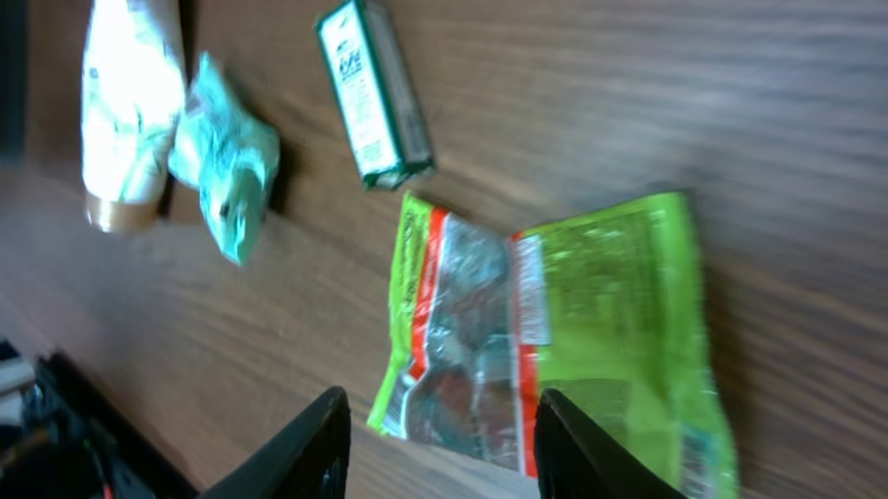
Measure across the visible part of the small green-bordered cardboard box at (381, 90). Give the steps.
True size ≈ 3.7 cm
Endpoints: (339, 104), (408, 83)
Size in the image = √((408 − 339)² + (104 − 83)²) = 72 px
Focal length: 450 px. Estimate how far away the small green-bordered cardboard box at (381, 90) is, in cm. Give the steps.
Distance = focal length × true size / size in the image = 450 × 3.7 / 72 = 23.1 cm
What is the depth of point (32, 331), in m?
0.541
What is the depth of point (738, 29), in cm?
17.0
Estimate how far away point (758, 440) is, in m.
0.187
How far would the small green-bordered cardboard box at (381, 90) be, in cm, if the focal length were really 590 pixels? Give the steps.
Distance = focal length × true size / size in the image = 590 × 3.7 / 72 = 30.3 cm
